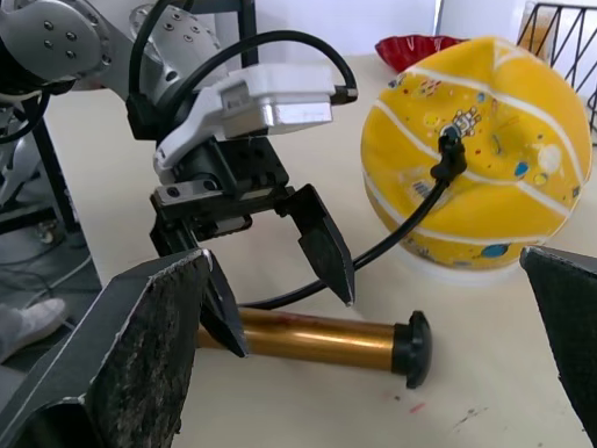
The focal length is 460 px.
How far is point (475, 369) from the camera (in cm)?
28.5
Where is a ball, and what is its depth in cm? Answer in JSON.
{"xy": [488, 150], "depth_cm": 32.6}
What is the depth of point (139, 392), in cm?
6.7
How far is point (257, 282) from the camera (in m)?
0.351
